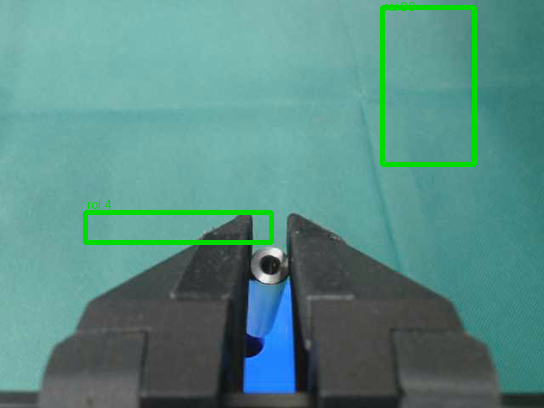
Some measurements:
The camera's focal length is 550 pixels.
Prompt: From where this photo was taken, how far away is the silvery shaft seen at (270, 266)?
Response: 14.3 centimetres

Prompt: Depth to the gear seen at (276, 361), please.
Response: 21.2 centimetres

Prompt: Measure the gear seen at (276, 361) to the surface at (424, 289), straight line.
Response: 12.2 centimetres

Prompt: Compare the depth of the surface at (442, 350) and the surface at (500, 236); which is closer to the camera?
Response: the surface at (442, 350)

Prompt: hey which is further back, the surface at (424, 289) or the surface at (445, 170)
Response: the surface at (445, 170)

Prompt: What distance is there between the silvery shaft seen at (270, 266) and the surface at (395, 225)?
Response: 16.8 centimetres

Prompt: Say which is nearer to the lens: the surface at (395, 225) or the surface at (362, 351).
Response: the surface at (362, 351)

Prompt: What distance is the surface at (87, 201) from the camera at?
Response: 29.7 centimetres

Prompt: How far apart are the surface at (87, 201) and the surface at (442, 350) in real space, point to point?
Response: 25.0 centimetres

